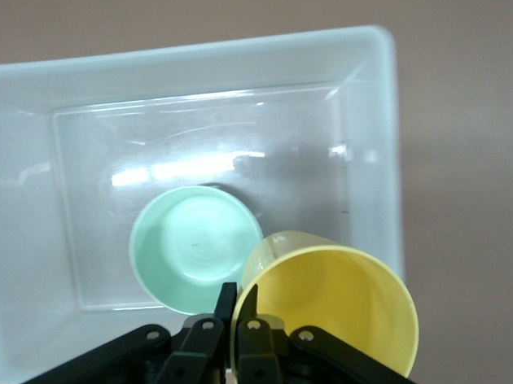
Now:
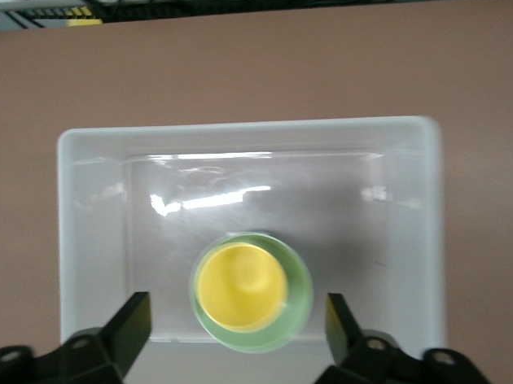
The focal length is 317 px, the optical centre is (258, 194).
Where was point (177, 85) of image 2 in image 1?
[100, 20]
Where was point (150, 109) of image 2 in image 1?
[71, 52]
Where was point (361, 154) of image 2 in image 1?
[316, 88]
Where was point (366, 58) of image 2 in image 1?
out of view
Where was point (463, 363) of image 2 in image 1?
on the gripper
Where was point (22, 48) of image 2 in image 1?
out of view
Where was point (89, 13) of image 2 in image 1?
out of view
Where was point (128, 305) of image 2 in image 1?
on the gripper
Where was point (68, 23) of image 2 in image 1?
out of view
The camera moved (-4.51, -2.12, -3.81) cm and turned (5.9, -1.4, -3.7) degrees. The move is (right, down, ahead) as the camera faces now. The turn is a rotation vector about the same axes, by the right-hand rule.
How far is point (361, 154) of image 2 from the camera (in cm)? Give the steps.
In image 1: (316, 88)
Lens distortion: small
Without the rotation = (316, 88) rotated by (-5.9, 1.4, 3.7) degrees = (328, 127)
Shift in x = 328 - 361 = -33 px
Pixels from centre = 328 - 258 = 70 px
Depth = (focal length * move right - pixels from centre * move ahead) / shift = (317 * (-4.51) - 70 * (-3.81)) / (-33) = (-1429.67 - (-266.7)) / (-33) = -1162.97 / (-33) = 35.2 cm
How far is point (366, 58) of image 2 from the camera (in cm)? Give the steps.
In image 1: out of view, so can't triangulate
Depth by eye: about 35.8 cm
